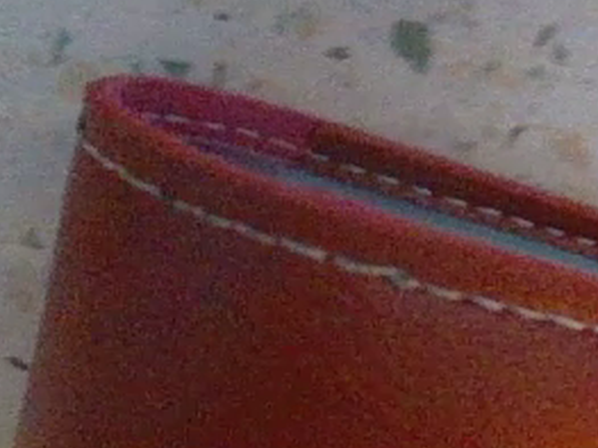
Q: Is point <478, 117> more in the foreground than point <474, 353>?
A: No.
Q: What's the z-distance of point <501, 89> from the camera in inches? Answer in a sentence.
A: It's about 3 in away.
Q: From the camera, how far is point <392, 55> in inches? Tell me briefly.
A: Looks like 3 in.
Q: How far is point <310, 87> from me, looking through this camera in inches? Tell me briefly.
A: Depth: 3 in.
